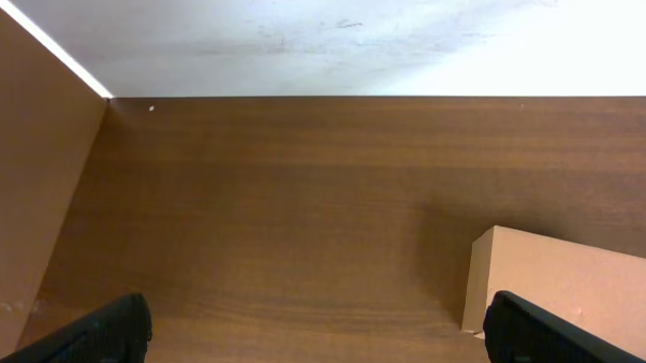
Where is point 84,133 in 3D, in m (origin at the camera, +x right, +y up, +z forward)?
(-0.479, 0.096, 0.698)

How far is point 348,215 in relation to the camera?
58.9 centimetres

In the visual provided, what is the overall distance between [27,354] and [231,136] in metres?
0.644

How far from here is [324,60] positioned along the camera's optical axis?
608 mm

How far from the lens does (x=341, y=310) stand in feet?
1.731

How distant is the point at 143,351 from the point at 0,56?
0.684 m

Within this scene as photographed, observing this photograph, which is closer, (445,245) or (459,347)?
(459,347)

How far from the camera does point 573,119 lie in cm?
61.5

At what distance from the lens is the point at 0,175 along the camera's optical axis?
1.780 ft

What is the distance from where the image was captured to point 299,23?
1.760 ft

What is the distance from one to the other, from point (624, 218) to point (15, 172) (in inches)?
38.41

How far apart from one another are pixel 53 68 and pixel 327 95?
50.3 centimetres

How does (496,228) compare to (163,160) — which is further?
(163,160)

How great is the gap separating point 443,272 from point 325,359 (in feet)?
0.722

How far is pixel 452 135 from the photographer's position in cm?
62.9

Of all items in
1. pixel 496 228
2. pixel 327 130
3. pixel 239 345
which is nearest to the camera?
pixel 496 228

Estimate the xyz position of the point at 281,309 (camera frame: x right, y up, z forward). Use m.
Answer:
(-0.064, -0.199, 0.538)

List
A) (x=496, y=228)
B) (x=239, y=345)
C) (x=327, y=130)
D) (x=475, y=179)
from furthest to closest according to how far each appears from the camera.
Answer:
(x=327, y=130)
(x=475, y=179)
(x=239, y=345)
(x=496, y=228)

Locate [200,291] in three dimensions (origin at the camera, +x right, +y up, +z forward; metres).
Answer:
(-0.200, -0.179, 0.563)

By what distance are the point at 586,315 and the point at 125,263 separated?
0.678 m

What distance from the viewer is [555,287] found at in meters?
0.413

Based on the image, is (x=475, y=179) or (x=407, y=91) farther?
(x=407, y=91)

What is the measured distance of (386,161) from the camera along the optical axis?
0.622m
